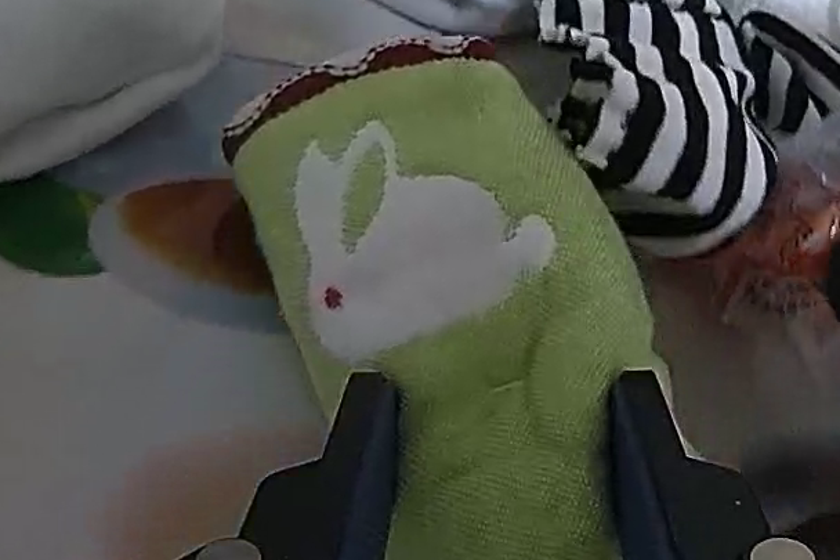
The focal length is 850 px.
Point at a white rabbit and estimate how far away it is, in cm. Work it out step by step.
Pixel: (440, 252)
Opposite edges: (367, 124), (451, 324)
Apparent span = sqrt((451 - 367)**2 + (324 - 124)**2) = 217 px
Real span ~ 3.5 cm
Depth = focal length * real span / apparent span = 850 * 3.5 / 217 = 13.7 cm
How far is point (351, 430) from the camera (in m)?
0.103
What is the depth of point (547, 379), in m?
0.119
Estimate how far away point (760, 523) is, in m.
0.085
